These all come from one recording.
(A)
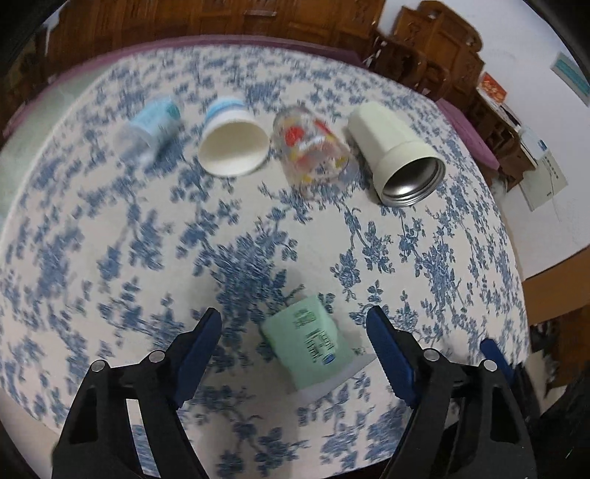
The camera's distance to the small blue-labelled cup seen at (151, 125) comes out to 17.6 centimeters.
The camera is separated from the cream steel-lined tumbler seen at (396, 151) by 20.3 centimeters.
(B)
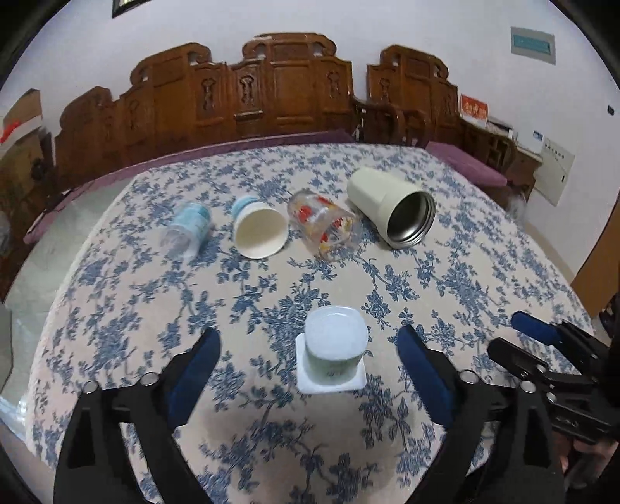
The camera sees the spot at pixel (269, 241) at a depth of 30.7 centimeters.
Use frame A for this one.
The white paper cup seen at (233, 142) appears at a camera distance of 19.9 centimeters.
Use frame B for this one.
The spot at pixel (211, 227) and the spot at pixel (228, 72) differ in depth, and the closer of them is the spot at pixel (211, 227).
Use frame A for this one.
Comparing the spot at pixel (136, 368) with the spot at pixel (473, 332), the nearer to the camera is the spot at pixel (136, 368).
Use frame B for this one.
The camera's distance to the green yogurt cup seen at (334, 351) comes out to 15.8 centimeters.
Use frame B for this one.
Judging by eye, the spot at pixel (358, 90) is 115.0 centimeters from the camera.
